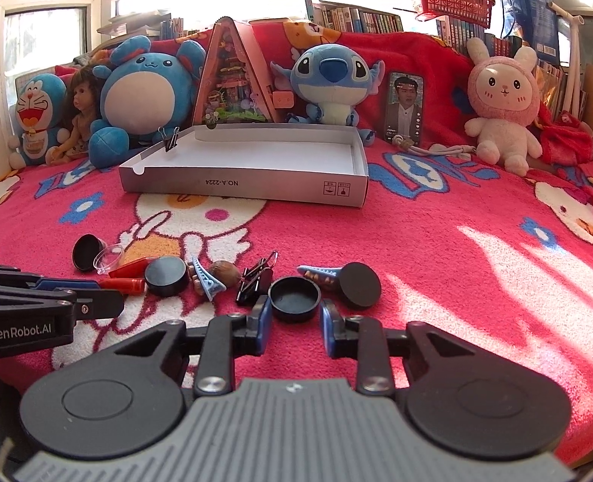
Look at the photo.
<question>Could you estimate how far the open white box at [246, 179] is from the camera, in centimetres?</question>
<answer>28.4 cm.</answer>
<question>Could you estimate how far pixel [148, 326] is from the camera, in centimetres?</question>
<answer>15.9 cm.</answer>
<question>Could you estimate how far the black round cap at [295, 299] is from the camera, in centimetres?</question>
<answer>18.3 cm.</answer>
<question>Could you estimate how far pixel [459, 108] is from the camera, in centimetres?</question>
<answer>49.9 cm.</answer>
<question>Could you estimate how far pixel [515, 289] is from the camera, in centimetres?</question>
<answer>18.3 cm.</answer>
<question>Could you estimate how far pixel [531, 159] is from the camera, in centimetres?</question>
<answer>40.8 cm.</answer>
